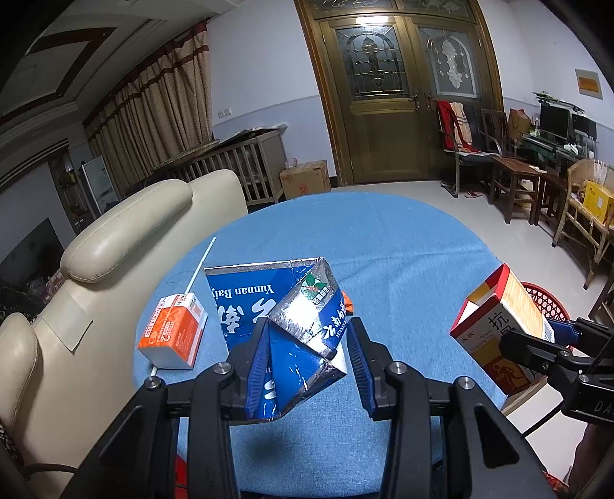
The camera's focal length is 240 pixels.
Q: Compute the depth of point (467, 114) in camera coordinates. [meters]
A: 1.73 m
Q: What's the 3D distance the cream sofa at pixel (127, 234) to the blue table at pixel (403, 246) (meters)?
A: 0.70 m
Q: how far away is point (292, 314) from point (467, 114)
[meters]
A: 2.90 m
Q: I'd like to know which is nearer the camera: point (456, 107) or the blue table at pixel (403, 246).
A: The blue table at pixel (403, 246)
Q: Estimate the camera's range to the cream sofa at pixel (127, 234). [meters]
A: 0.49 m
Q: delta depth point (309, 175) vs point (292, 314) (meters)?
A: 2.15 m
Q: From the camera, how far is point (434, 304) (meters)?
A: 0.35 m
